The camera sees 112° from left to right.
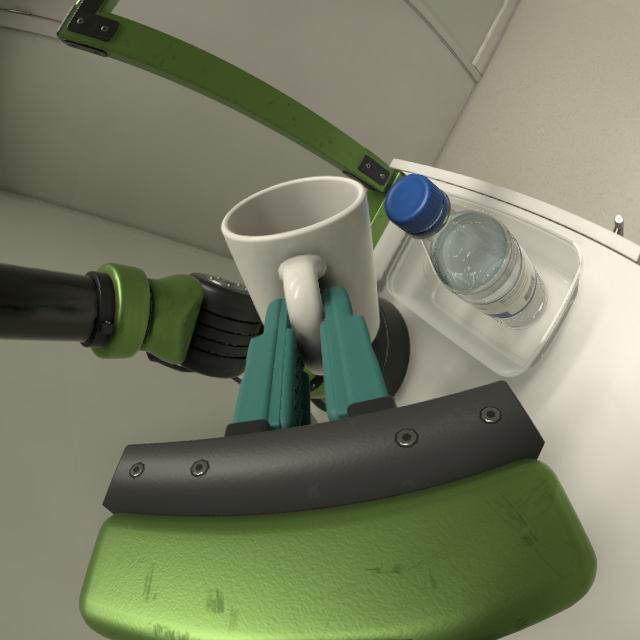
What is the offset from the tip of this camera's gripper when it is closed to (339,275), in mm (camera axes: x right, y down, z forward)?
(13, -21, 4)

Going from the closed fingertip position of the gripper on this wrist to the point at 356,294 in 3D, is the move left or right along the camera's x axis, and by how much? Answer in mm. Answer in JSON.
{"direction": "right", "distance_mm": 23}

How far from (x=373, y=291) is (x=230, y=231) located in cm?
8.7

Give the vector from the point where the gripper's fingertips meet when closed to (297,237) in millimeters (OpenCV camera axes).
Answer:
(-6, -35, -16)

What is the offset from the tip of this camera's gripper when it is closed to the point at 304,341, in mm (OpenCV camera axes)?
(-3, 9, -23)

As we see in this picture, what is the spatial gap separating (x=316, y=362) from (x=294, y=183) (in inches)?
4.69

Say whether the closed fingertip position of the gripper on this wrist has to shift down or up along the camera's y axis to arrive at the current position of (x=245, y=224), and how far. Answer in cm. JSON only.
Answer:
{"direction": "up", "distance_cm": 5.7}

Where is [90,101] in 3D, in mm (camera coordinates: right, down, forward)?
(-691, -658, 656)

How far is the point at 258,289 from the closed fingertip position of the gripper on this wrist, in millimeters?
34

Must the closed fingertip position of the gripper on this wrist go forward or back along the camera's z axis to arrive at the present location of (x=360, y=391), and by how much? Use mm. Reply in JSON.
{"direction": "back", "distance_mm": 68}

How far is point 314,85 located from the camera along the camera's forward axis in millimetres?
967

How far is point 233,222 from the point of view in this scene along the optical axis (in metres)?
0.176

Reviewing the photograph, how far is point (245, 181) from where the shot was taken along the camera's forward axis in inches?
41.52

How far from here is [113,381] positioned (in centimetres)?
36.1

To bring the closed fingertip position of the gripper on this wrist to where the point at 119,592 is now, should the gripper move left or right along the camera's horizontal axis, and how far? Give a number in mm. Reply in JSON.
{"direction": "left", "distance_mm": 32}

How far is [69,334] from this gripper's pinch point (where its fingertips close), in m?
0.172

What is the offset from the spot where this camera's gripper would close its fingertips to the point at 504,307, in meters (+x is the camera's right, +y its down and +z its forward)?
(0.145, -0.009, 0.071)

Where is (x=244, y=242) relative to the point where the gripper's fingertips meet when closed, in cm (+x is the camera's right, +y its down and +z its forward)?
(-3.1, -3.5, -0.9)

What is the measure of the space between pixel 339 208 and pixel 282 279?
0.076 meters

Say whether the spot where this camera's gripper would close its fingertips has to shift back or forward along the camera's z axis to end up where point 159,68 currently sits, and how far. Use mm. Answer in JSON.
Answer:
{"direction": "forward", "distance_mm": 32}
